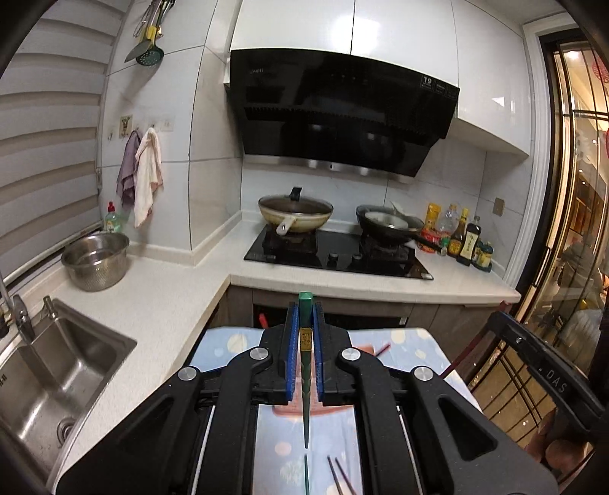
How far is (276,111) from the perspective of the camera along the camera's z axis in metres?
0.86

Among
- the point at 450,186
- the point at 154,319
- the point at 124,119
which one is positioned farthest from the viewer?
the point at 450,186

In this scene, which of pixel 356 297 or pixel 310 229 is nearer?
pixel 356 297

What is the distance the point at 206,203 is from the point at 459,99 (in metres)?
1.09

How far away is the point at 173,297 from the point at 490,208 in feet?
5.21

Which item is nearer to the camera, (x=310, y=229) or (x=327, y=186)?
(x=310, y=229)

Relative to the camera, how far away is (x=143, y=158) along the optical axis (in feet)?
1.87

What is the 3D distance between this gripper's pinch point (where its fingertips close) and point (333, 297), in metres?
0.67

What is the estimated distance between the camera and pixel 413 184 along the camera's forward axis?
3.854ft

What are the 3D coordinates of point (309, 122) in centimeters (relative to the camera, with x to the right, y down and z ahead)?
(1.8, -54.4, 92.7)

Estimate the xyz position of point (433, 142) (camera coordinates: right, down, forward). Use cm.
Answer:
(58.0, -47.2, 87.0)

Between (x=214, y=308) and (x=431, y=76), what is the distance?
1.12 metres

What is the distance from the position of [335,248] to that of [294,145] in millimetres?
522

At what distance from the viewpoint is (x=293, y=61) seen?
63.7 centimetres

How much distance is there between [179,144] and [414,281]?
95.2 centimetres

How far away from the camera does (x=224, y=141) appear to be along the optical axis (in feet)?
2.86

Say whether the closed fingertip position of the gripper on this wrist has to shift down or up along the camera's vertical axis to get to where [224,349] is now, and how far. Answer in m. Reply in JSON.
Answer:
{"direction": "down", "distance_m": 0.216}

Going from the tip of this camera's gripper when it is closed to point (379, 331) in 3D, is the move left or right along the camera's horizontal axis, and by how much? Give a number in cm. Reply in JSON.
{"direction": "right", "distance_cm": 21.5}

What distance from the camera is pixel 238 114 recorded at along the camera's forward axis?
0.88 meters

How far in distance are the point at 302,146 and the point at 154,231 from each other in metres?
0.75

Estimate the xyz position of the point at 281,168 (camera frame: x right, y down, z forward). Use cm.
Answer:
(-12.4, -41.0, 118.3)

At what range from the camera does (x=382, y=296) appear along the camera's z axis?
2.481 feet

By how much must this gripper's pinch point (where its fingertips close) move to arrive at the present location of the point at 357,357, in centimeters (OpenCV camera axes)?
(1.8, 0.3, -5.8)

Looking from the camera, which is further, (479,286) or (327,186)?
(327,186)

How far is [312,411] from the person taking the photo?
1.235 ft

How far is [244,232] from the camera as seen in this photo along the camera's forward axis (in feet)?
3.65

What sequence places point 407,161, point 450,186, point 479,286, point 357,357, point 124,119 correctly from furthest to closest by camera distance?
point 450,186 > point 407,161 > point 479,286 > point 124,119 > point 357,357
